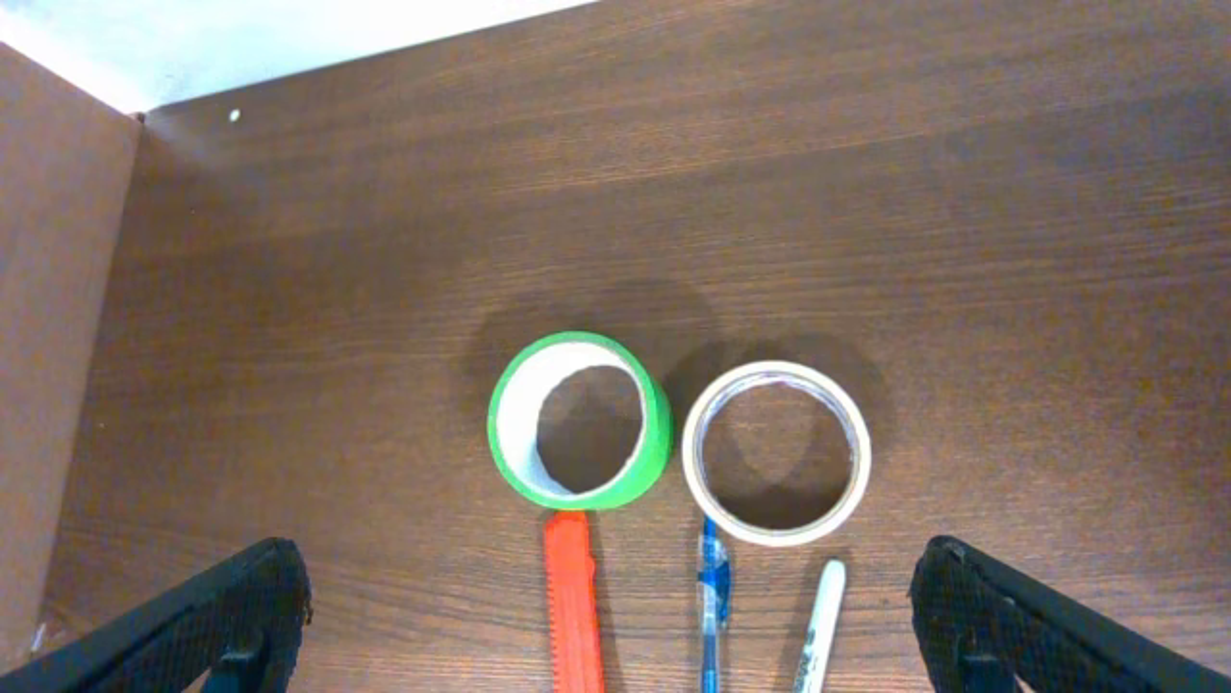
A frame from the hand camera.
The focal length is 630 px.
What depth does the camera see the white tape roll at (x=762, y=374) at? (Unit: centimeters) About 32.7 cm.
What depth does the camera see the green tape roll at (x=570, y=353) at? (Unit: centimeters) About 34.5 cm.
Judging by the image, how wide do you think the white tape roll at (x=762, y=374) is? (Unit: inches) About 3.6 in.
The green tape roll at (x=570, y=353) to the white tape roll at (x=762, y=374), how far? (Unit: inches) About 4.1 in.
